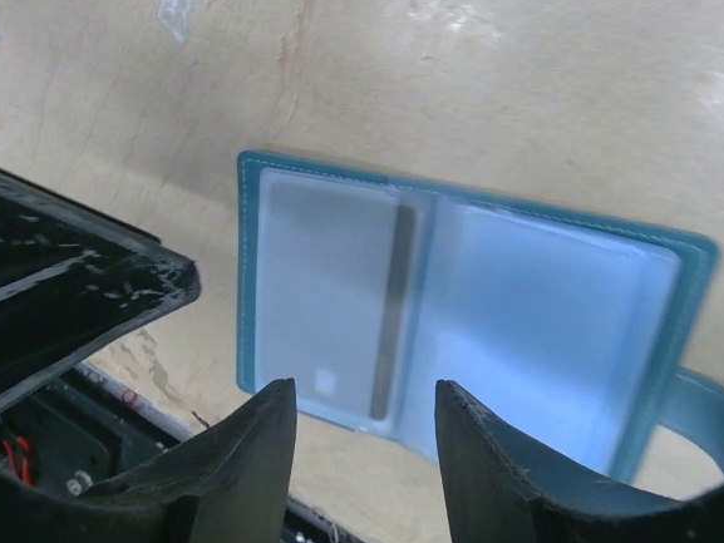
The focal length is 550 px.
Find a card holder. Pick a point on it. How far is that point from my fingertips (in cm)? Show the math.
Where the fingertips would meet: pixel (363, 397), depth ≈ 14.8 cm
Card holder: pixel (417, 281), depth ≈ 18.5 cm
Ahead = object depth - fingertip depth = 18.5 - 14.8 = 3.7 cm
Right of the fingertips ≈ 1.8 cm
Down from the fingertips ≈ -3.3 cm
Total distance = √(ahead² + right² + down²) = √(3.7² + 1.8² + (-3.3)²) = 5.3 cm
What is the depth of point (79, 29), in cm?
21.5
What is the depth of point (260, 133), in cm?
19.9
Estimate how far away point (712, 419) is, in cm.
16.6
